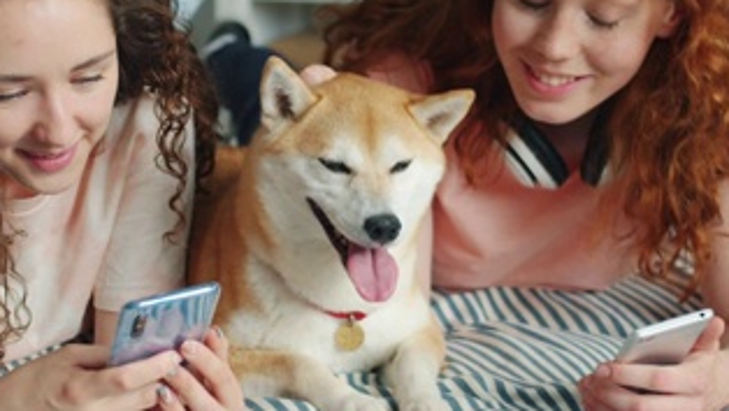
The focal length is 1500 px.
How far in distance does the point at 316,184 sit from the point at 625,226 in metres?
0.50

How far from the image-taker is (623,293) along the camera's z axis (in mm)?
1793

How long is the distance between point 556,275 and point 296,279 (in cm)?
49

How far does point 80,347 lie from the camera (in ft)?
4.15

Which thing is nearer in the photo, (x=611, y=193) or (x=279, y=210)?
(x=279, y=210)

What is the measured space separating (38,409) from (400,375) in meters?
0.36

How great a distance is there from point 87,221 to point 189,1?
0.94 metres

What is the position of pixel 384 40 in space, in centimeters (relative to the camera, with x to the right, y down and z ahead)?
(2, -20, 180)

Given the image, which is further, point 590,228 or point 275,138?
point 590,228

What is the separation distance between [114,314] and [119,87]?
22 cm

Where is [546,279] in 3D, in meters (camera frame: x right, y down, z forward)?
(0.22, 0.09, 1.81)

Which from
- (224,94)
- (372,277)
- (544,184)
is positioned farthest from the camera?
(224,94)

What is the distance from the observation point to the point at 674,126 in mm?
1570

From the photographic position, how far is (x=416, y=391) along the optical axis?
1390 millimetres

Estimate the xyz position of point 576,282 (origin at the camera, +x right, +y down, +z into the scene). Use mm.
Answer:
(250, 90, 1809)

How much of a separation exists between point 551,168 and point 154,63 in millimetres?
482

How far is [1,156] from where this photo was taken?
1322mm

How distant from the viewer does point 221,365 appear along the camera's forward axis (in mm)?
1267

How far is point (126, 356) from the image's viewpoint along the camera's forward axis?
121cm

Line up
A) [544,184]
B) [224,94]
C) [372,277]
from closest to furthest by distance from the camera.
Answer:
[372,277], [544,184], [224,94]

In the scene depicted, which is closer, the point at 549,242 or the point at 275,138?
the point at 275,138

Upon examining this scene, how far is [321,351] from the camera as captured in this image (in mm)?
1452

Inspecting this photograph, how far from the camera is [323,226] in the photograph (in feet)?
4.54
